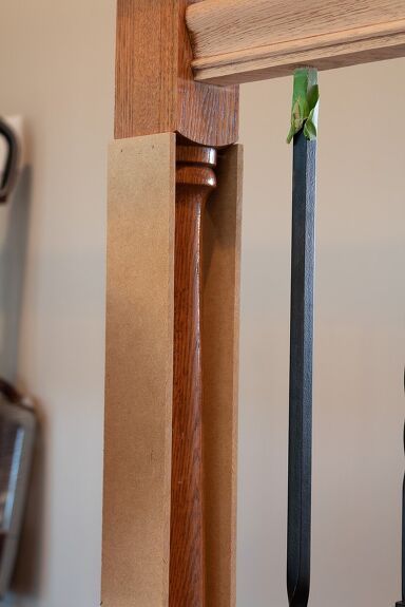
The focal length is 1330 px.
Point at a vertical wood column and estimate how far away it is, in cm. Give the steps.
Position in the image: (188, 380)
Edges: (185, 605), (191, 146)
Apparent span = sqrt((191 - 185)^2 + (605 - 146)^2) = 459 px
Physical span ≈ 38.7 cm
Depth = focal length * physical span / apparent span = 1330 * 38.7 / 459 = 112.1 cm
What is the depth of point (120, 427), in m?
1.120
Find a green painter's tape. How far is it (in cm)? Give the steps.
Position in the image: (305, 103)
Edges: (307, 68), (307, 138)
Apparent span = 138 - 68 = 70 px
Physical span ≈ 5.6 cm
Depth = focal length * physical span / apparent span = 1330 * 5.6 / 70 = 106.4 cm
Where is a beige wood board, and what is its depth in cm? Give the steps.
Position in the image: (222, 374)
Edges: (218, 605), (228, 149)
Apparent span = sqrt((228 - 218)^2 + (605 - 149)^2) = 456 px
Physical span ≈ 39.5 cm
Depth = focal length * physical span / apparent span = 1330 * 39.5 / 456 = 115.2 cm
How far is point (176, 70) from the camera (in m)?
1.085
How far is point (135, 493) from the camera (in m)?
1.107
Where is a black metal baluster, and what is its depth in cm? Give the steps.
Position in the image: (300, 372)
Edges: (295, 604), (304, 135)
Apparent span = sqrt((304 - 295)^2 + (604 - 135)^2) = 469 px
Physical span ≈ 37.1 cm
Depth = focal length * physical span / apparent span = 1330 * 37.1 / 469 = 105.2 cm
